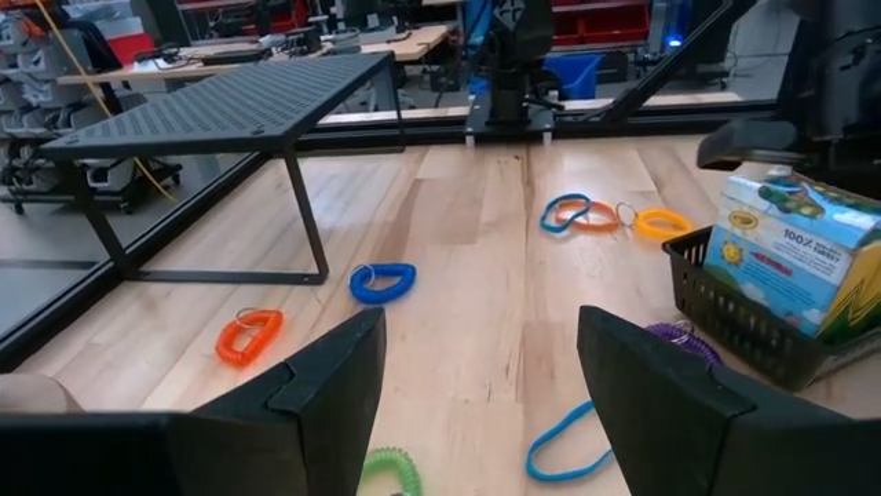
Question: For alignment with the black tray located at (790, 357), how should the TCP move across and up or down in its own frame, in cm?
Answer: right by 18.0; down by 8.2

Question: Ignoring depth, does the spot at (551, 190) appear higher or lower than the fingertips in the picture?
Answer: higher

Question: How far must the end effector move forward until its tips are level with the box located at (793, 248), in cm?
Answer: 11.9

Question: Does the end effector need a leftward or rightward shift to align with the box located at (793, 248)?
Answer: right

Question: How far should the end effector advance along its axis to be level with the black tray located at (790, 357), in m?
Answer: 0.112

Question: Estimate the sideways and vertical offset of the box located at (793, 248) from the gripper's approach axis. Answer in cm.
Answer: right by 17.0; down by 2.1

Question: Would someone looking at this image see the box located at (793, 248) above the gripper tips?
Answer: yes

